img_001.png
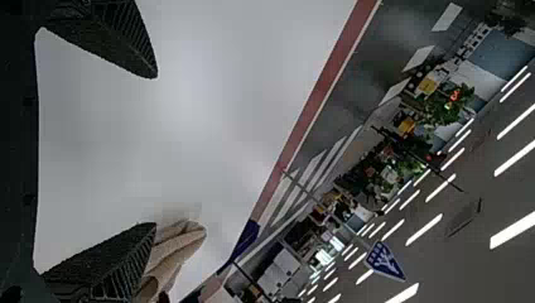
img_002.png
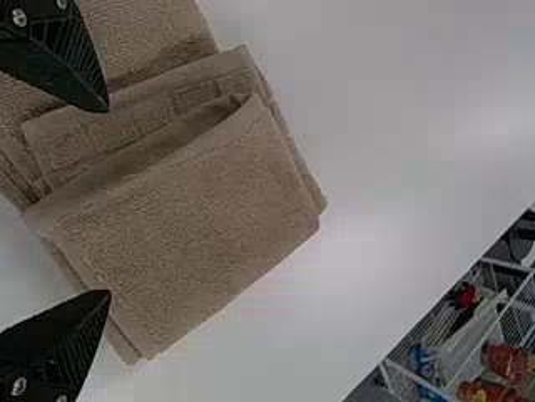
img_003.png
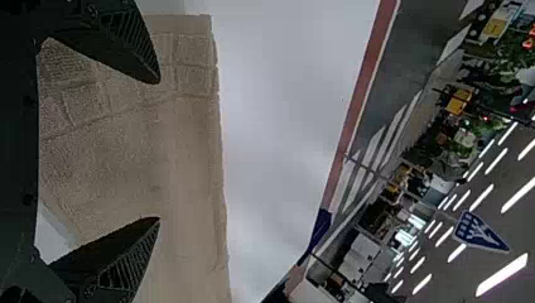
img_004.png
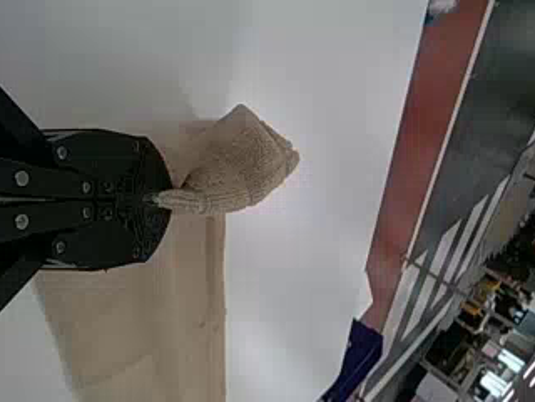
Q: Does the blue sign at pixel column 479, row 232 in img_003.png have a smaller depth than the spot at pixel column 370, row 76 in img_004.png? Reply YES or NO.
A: NO.
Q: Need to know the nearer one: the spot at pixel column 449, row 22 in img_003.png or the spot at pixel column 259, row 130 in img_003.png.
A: spot at pixel column 259, row 130 in img_003.png
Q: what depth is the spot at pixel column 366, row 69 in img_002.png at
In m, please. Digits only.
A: 0.369
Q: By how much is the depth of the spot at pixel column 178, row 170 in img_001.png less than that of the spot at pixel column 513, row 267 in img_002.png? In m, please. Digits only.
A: 1.240
